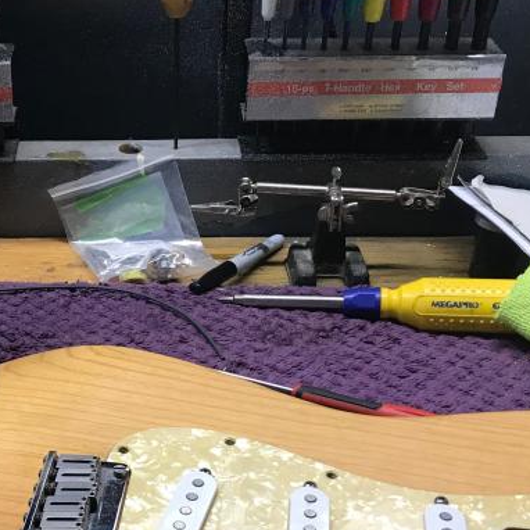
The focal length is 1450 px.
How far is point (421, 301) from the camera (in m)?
0.922
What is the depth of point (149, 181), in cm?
102.1
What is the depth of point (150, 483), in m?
0.734
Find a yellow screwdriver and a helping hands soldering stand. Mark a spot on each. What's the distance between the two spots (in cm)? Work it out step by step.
Yellow screwdriver: at (409, 304), depth ≈ 92.6 cm
Helping hands soldering stand: at (332, 221), depth ≈ 96.2 cm
Difference in the image plane ≈ 7.0 cm
Depth difference = 96.2 - 92.6 = 3.6 cm
Distance = √(difference in the image plane² + depth difference²) = √(7.0² + 3.6²) = 7.9 cm
